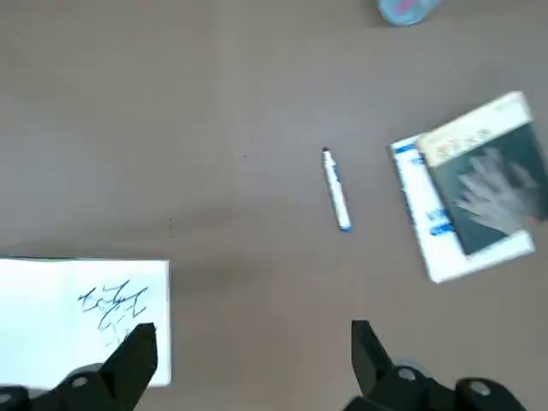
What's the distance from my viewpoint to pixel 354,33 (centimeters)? Its depth is about 51.1cm.
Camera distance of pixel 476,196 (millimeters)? Close to 517mm.
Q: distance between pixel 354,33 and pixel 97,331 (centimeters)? Around 62.8cm.
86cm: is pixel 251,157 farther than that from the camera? no
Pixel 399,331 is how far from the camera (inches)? The depth is 22.0in.
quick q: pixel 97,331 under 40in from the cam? yes
